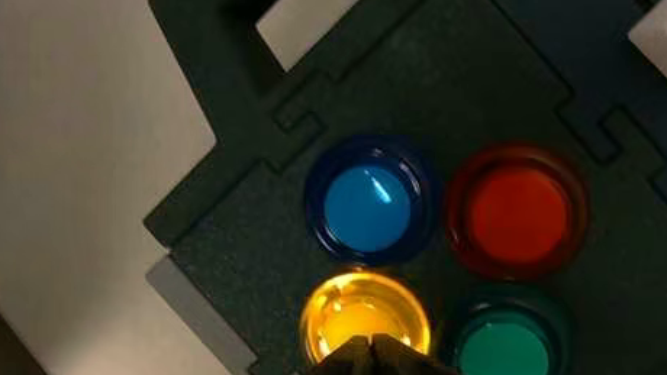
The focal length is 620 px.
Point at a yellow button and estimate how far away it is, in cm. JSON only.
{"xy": [366, 313], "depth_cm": 15.0}
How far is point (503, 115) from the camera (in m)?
0.139
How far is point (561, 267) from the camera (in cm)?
14.2
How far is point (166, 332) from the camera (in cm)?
26.3
